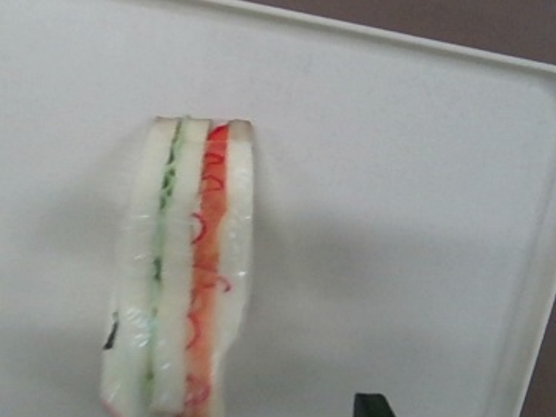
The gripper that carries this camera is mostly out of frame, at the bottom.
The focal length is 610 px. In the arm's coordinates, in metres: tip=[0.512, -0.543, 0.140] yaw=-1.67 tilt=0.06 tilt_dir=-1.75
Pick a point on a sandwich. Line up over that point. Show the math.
Sandwich: at (181, 292)
Where the gripper would land: (181, 325)
Error right in the picture ≈ 0.000 m
Error up in the picture ≈ 0.009 m
Picture right, in the arm's axes = (cos(yaw), sin(yaw)) = (cos(-1.67), sin(-1.67)) = (-0.099, -0.995)
Picture up, in the arm's axes = (-sin(yaw), cos(yaw)) = (0.995, -0.099)
Move = error right × picture right + error up × picture up = 0.000 × (-0.099, -0.995) + 0.009 × (0.995, -0.099) = (0.009, -0.001) m
New position = tip + move = (0.512, -0.543) + (0.009, -0.001) = (0.521, -0.544) m
Length of the move = √(0.009² + (-0.001)²) = 0.009 m
Lined up to begin with (within 0.02 m)? 0.009 < 0.02, so yes
